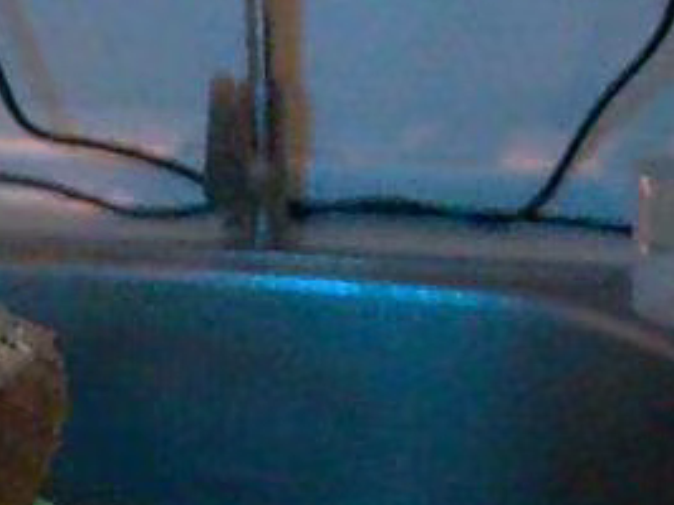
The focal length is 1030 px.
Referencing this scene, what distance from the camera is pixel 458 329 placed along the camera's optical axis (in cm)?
49.3

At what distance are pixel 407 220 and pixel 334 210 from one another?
43mm

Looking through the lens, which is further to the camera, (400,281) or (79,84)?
(79,84)

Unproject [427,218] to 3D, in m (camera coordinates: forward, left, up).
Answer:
(0.577, -0.051, 0.019)

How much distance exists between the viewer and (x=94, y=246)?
545mm

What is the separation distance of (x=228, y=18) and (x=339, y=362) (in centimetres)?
20.0

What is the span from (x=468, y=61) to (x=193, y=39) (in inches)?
5.99

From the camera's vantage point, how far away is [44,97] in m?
0.589

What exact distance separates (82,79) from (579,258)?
29.5cm

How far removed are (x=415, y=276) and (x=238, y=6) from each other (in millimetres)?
179

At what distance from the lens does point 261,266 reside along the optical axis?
520mm

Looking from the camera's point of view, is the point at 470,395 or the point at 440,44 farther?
the point at 440,44

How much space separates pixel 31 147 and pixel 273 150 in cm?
16.8

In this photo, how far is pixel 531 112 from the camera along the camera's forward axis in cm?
55.7

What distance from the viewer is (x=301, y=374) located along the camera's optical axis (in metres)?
0.513

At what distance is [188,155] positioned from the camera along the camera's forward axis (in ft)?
1.938

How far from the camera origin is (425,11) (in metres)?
0.543

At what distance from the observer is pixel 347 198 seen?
1.920 ft

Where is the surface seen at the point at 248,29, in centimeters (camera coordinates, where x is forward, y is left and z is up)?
(51.4, 4.5, 11.3)

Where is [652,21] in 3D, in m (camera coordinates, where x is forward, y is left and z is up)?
(0.525, -0.161, 0.118)

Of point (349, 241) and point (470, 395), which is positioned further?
point (349, 241)
